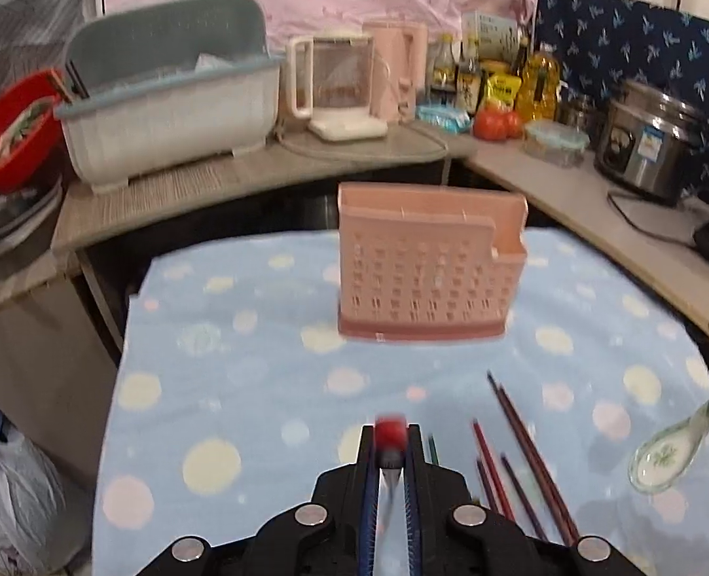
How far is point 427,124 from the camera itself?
0.900 m

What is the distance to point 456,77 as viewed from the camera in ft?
3.439

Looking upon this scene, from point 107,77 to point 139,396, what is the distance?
0.702 m

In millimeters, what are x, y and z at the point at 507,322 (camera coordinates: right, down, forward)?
(179, 38, 449)

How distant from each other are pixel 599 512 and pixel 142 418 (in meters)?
0.423

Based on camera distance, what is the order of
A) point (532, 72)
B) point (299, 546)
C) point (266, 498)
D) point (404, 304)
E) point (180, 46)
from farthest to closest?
point (532, 72) → point (180, 46) → point (404, 304) → point (266, 498) → point (299, 546)

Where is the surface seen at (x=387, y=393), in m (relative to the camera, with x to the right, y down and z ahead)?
(0.030, 0.098, 0.366)

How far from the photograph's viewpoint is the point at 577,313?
0.464 m

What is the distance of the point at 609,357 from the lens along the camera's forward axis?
0.401 meters

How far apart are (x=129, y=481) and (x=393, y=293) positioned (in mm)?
303

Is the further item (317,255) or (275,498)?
(317,255)

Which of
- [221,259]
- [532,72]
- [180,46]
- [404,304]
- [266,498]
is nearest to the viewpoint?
[266,498]

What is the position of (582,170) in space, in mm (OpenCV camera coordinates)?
(542, -301, 839)

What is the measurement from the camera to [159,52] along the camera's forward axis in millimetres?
675

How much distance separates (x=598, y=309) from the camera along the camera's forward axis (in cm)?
47.3

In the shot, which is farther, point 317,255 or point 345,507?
point 317,255

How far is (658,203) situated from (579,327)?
23.19 inches

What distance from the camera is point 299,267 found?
52.6 centimetres

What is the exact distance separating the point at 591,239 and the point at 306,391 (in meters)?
0.528

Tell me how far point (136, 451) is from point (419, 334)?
1.007ft

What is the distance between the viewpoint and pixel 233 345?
41.1 cm

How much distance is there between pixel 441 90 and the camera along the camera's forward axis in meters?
1.045

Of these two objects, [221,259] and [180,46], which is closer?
[221,259]
